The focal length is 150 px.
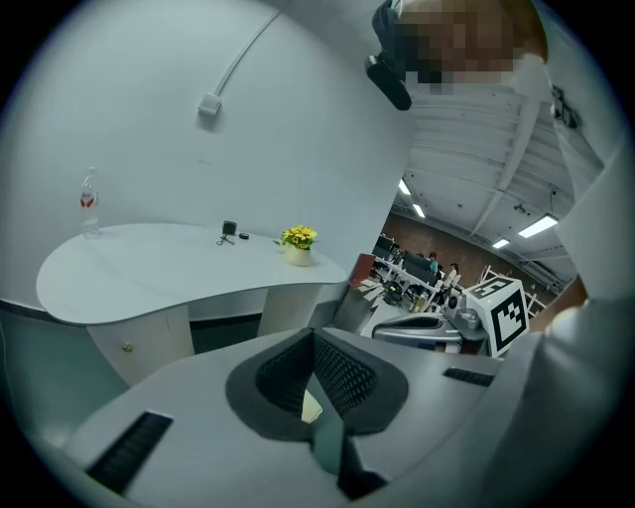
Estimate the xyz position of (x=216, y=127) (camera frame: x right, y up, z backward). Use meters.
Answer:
(-0.454, 0.578, -0.491)

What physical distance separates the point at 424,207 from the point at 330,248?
4.731 m

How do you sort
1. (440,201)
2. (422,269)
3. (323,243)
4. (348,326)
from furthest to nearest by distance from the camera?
(440,201) > (422,269) > (348,326) > (323,243)

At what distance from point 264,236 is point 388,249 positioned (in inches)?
134.54

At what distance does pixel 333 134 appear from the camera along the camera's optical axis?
867 mm

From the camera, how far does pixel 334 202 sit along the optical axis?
45.30 inches

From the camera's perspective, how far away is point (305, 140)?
0.779 meters

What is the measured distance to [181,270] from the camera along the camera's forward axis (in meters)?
0.326

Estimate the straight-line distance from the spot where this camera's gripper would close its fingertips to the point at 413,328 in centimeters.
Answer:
13.1

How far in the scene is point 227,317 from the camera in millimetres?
968

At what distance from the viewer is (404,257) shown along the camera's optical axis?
330.6cm

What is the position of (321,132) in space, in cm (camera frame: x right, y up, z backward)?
(3.9, 77.9, -81.4)

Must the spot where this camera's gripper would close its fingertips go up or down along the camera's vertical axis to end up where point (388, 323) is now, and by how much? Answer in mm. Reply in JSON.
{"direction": "down", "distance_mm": 45}

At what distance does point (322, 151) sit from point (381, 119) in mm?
799

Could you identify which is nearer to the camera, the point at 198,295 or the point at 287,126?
the point at 198,295

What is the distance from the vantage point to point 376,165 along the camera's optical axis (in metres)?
1.264

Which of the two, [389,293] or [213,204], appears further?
[389,293]

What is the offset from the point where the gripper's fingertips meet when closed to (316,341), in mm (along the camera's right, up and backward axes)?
(-8, -8, 16)

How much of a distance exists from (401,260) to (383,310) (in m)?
1.328

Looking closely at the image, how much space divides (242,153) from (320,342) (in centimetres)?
85.5

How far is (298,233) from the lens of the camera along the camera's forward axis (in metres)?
0.609

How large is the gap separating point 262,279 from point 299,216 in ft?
2.123

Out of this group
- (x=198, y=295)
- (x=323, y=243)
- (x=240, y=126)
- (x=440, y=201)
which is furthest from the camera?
(x=440, y=201)

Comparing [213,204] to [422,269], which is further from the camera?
[422,269]

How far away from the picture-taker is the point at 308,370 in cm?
8.8

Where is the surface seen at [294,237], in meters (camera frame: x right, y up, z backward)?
(-0.091, 0.065, -0.620)

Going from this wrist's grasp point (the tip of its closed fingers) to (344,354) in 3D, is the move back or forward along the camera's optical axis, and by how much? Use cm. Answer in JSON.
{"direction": "back", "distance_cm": 4.3}
